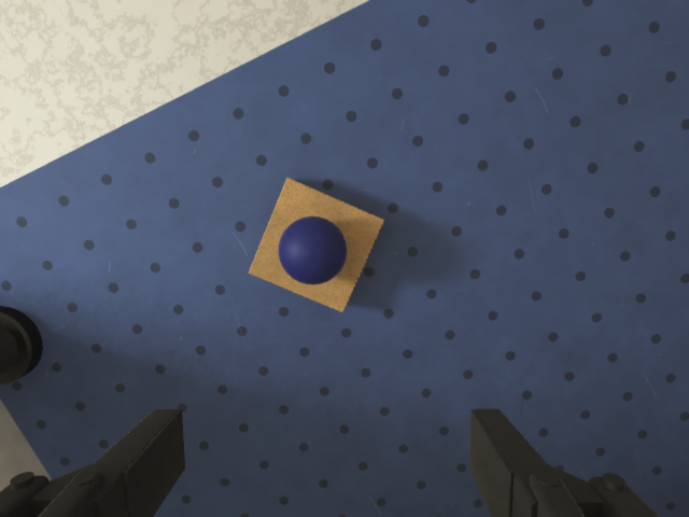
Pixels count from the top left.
Q: Give me the difference in range between the spot at [281, 432] and the ball at [312, 250], the first being farther.
A: About 5.4 in
Q: Say the depth of the spot at [294, 505].
A: About 20.2 in
Q: Checking: how far is the box at [337, 211] from my camera right now?
A: About 16.6 in
Q: Guess how far the spot at [93, 124] is from the lens.
A: About 49.2 in
Q: Range to the spot at [292, 1]?
A: About 47.3 in
